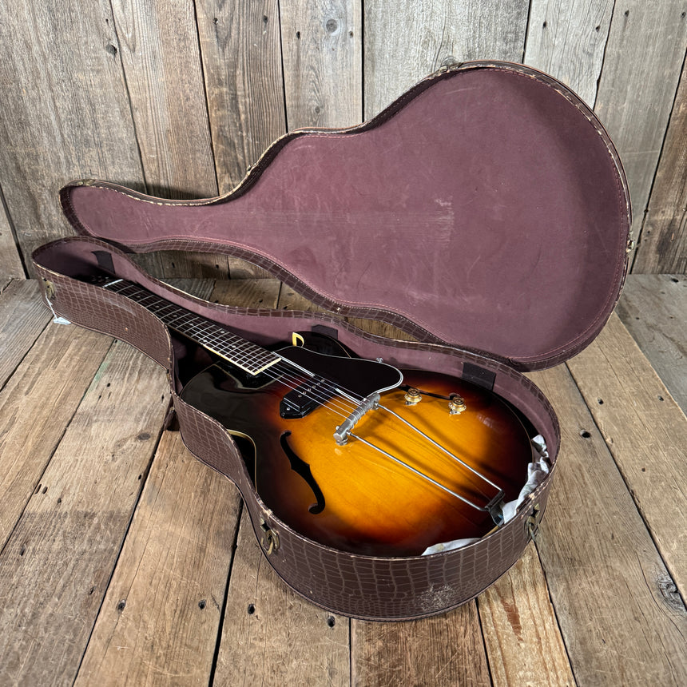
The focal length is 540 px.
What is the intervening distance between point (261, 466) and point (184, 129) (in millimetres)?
993

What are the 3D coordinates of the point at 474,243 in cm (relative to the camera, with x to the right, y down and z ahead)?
(25, -19, 103)

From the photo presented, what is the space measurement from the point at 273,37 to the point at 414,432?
1.00 m

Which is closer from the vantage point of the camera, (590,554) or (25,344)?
(590,554)

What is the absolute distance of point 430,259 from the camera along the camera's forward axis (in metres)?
1.11

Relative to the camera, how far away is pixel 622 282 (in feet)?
2.97

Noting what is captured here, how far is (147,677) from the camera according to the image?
0.75 metres

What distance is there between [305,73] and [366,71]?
152 mm

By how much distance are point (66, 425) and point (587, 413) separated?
1.13 m

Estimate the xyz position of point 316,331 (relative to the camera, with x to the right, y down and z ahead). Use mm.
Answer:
(-60, -26, 1210)

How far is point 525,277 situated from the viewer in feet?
3.31

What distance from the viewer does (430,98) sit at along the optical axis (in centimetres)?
93

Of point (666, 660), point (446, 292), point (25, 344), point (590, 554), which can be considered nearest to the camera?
point (666, 660)

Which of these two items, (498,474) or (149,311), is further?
(149,311)

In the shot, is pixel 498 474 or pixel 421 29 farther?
pixel 421 29

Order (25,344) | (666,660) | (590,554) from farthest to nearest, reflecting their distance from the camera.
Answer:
(25,344)
(590,554)
(666,660)

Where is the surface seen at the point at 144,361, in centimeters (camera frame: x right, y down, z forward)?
(-50, 4, 134)

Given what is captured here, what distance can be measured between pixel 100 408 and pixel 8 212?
81cm

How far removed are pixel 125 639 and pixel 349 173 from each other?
2.97 ft

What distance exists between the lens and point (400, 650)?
0.78 metres

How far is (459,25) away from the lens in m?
1.26

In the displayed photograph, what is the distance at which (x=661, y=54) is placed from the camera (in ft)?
4.24

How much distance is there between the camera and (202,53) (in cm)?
132
